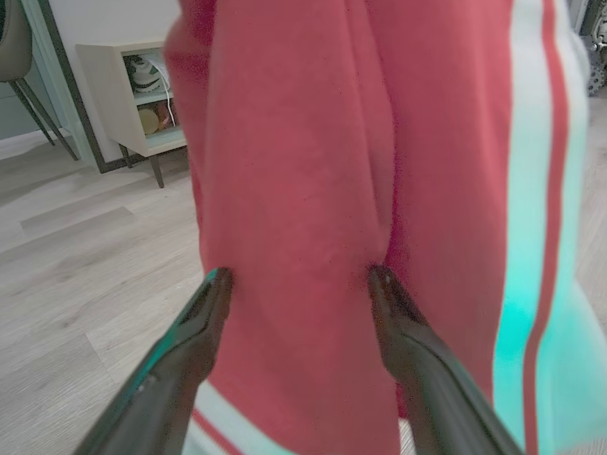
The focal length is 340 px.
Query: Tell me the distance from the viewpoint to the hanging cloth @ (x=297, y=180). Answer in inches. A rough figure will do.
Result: The estimated depth of the hanging cloth @ (x=297, y=180) from the camera is 4 inches.
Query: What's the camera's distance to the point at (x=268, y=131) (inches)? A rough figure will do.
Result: The point at (x=268, y=131) has a depth from the camera of 4 inches.
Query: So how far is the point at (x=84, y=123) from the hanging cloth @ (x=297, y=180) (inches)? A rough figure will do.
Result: A straight line from the point at (x=84, y=123) to the hanging cloth @ (x=297, y=180) would be 67 inches long.
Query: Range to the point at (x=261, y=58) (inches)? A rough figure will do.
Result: From the viewpoint of this photo, the point at (x=261, y=58) is 4 inches away.
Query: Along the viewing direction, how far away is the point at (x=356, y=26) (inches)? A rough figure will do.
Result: The range from the camera to the point at (x=356, y=26) is 4 inches.
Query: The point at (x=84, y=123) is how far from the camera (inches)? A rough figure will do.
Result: The depth of the point at (x=84, y=123) is 57 inches.
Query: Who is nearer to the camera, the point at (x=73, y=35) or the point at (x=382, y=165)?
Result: Of the point at (x=73, y=35) and the point at (x=382, y=165), nearest the camera position is the point at (x=382, y=165).
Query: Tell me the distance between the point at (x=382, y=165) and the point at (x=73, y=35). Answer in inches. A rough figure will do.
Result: The segment joining the point at (x=382, y=165) and the point at (x=73, y=35) has a length of 67 inches.
